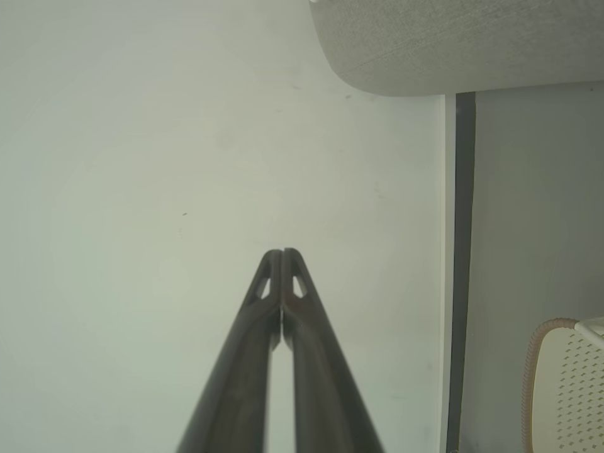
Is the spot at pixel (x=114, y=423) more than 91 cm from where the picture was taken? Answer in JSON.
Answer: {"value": false}
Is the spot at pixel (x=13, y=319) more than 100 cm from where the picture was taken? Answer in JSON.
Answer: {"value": false}
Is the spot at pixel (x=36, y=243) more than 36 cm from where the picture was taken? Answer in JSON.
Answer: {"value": true}
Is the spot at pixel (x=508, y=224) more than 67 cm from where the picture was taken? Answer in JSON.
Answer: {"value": false}
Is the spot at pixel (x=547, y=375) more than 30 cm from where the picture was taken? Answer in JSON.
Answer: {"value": true}
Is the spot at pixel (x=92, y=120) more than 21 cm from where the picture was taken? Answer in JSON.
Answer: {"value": true}
